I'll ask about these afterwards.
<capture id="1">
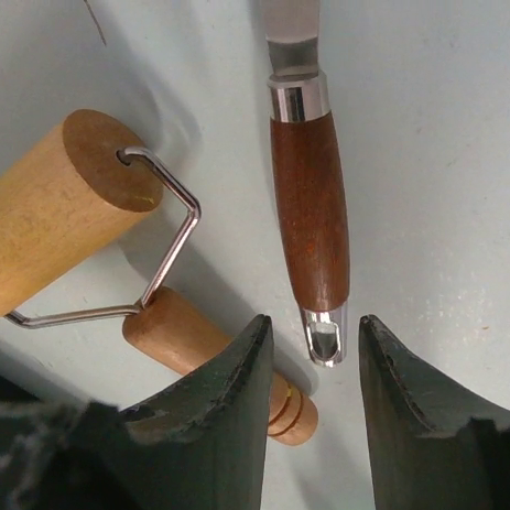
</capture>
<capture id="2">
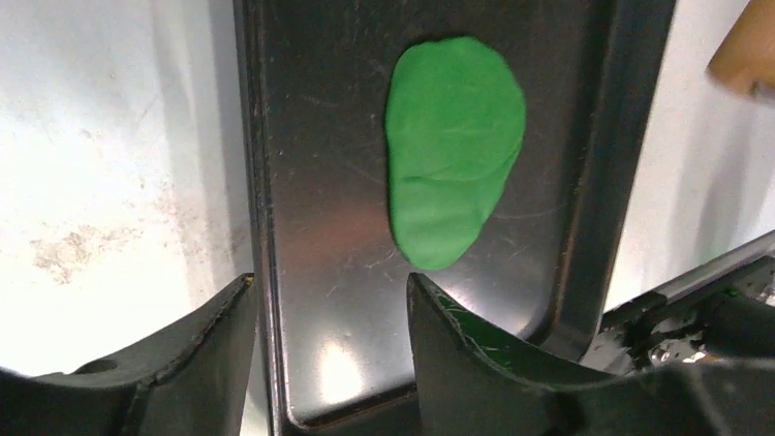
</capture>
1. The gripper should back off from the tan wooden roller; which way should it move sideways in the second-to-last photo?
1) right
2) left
1
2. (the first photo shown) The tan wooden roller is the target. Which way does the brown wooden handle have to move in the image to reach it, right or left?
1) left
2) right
1
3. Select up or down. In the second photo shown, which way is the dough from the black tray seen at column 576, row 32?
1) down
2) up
1
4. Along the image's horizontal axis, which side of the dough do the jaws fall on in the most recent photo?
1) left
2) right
1
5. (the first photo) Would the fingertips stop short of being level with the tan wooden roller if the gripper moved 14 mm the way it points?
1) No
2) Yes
2
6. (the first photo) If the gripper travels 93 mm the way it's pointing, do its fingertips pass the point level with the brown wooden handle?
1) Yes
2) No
1
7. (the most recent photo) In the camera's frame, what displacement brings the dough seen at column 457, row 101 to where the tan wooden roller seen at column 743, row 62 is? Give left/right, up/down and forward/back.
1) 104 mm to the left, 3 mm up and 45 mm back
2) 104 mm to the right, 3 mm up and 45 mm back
2
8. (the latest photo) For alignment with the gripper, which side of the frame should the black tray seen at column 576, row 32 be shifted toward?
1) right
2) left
2
